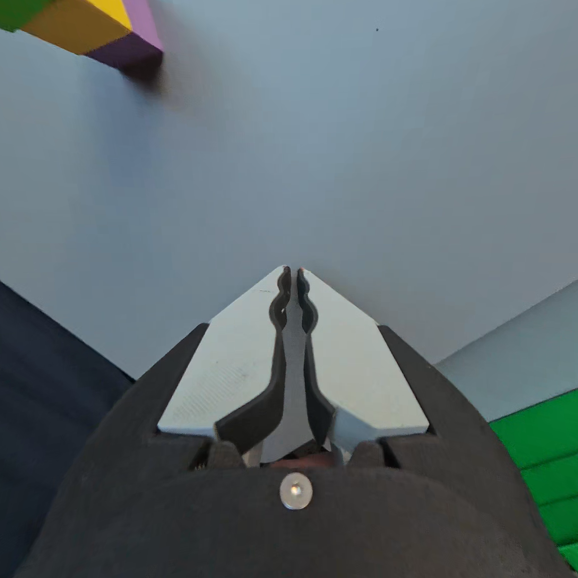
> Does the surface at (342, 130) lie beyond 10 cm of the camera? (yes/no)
yes
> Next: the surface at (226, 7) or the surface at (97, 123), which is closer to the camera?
the surface at (226, 7)
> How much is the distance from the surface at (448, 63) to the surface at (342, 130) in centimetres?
4.6 cm
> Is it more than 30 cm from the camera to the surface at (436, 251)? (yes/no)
no
